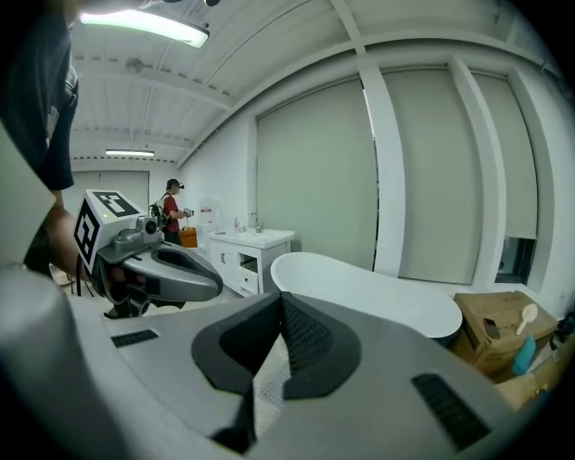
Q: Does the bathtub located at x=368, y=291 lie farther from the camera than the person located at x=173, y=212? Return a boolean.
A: false
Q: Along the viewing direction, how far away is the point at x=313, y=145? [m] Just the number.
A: 1.387
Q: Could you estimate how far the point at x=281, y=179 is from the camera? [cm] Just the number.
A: 169.6
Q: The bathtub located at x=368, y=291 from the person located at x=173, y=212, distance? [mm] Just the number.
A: 2437
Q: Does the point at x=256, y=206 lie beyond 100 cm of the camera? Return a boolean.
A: true
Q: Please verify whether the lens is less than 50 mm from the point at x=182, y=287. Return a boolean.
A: false
